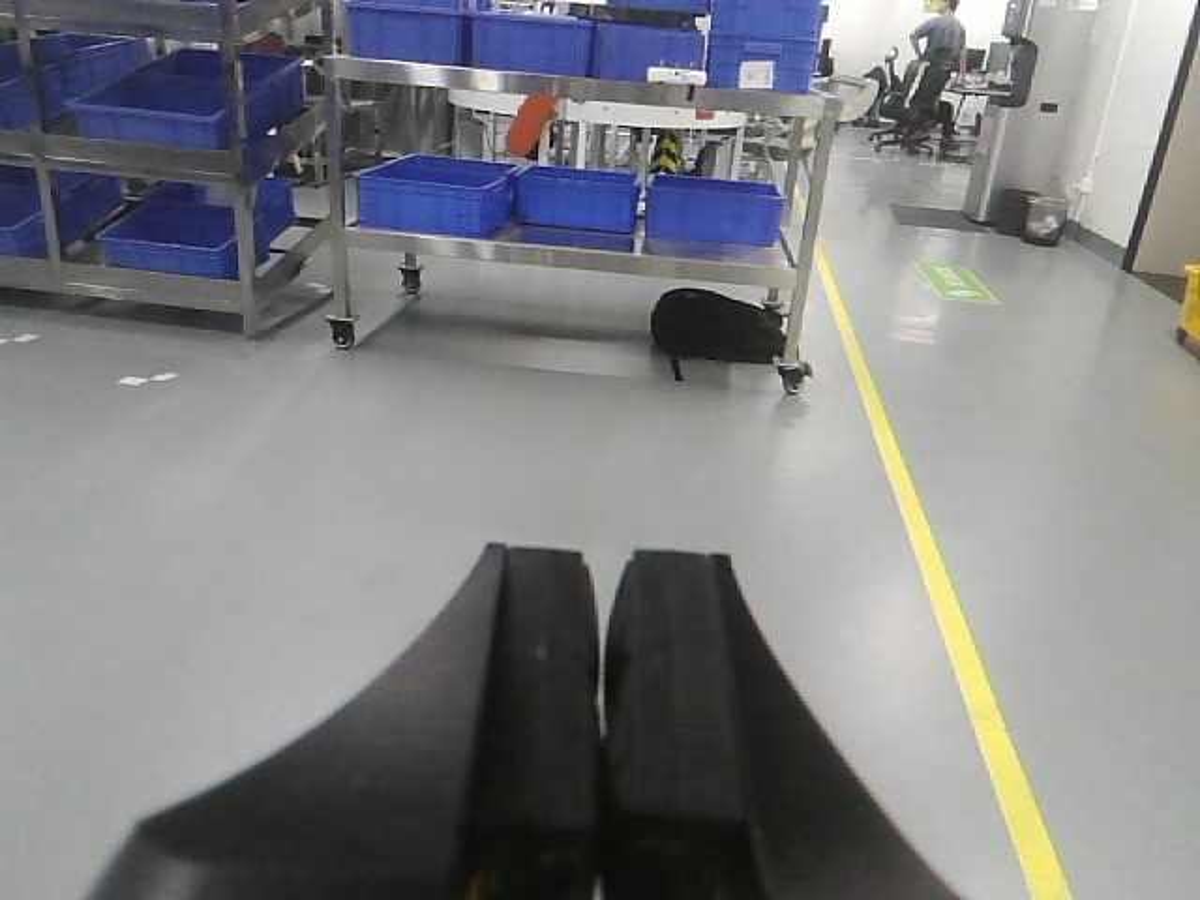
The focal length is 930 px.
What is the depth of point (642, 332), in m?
3.101
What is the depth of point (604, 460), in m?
2.233
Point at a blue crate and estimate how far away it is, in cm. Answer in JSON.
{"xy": [719, 210], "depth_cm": 267.3}
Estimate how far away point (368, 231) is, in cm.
248.4
